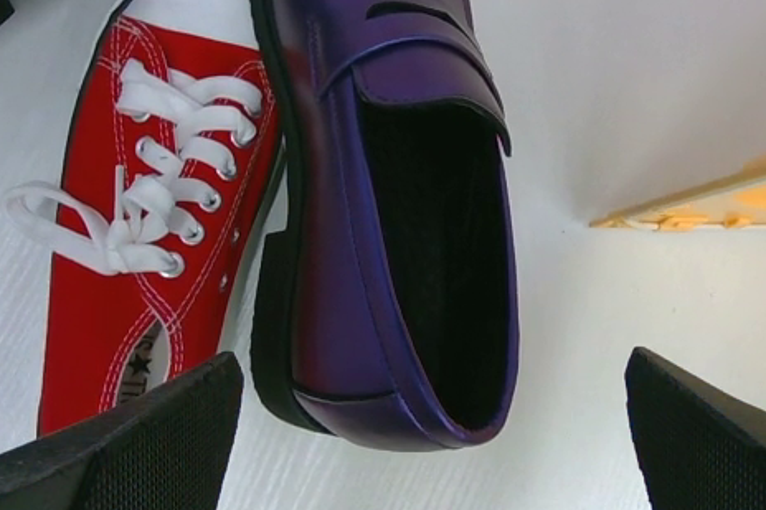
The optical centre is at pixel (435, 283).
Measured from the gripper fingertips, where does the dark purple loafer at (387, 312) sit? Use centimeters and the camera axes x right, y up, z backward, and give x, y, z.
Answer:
(-1.4, 0.9, -6.1)
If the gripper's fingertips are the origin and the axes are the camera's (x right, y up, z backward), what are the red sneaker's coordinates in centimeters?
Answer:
(-10.4, 8.0, -11.1)
